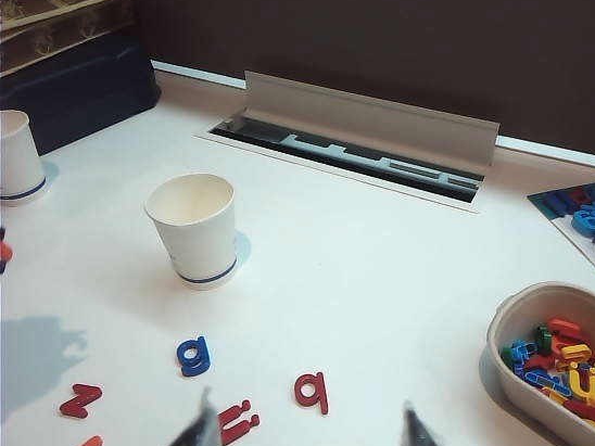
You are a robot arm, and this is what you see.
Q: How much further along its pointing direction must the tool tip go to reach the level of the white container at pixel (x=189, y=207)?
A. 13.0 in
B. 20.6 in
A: A.
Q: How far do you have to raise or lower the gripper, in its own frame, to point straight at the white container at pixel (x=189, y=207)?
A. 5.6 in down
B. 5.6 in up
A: A.
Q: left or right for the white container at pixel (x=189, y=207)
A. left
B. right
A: A.
